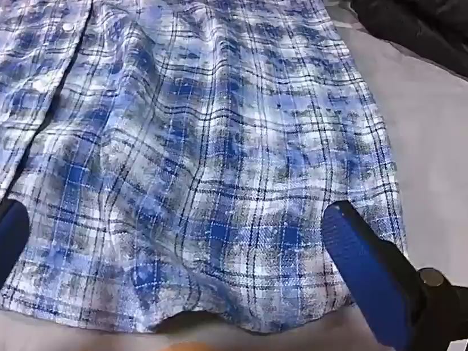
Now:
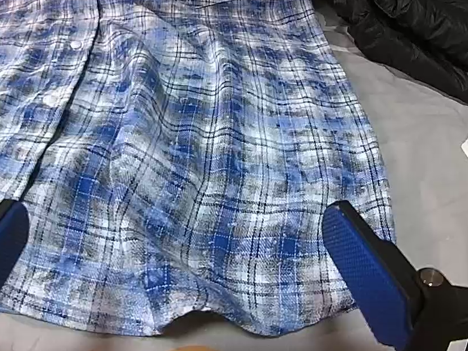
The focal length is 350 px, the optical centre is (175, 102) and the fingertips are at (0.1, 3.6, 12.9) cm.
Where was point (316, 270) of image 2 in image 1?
[319, 261]
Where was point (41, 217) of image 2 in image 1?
[30, 209]
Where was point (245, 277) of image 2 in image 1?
[244, 269]
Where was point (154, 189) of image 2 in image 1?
[145, 176]
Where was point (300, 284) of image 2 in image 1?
[302, 276]
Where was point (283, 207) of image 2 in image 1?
[284, 194]
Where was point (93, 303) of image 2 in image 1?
[84, 299]
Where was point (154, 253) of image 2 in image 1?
[144, 247]
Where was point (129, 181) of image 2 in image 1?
[118, 169]
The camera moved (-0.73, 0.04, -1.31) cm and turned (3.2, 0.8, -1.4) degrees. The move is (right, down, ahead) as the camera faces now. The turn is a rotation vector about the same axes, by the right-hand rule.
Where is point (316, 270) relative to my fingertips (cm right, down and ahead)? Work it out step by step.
In image 1: (319, 261)
Lens distortion: too large to triangulate
Estimated depth ≈ 17.1 cm
Right of the camera ≈ 8.0 cm
Down from the camera ≈ 9.6 cm
Offset = (right, down, depth) - fingertips = (8.0, 9.6, 17.1) - (0.1, 3.6, 12.9) = (7.9, 6.0, 4.2) cm
Would closing now pinch that exact spot? no
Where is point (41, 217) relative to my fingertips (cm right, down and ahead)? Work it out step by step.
In image 1: (30, 209)
Lens distortion: too large to triangulate
Estimated depth ≈ 19.2 cm
Right of the camera ≈ -8.1 cm
Down from the camera ≈ 7.0 cm
Offset = (right, down, depth) - fingertips = (-8.1, 7.0, 19.2) - (0.1, 3.6, 12.9) = (-8.2, 3.4, 6.3) cm
Would closing now pinch that exact spot? no
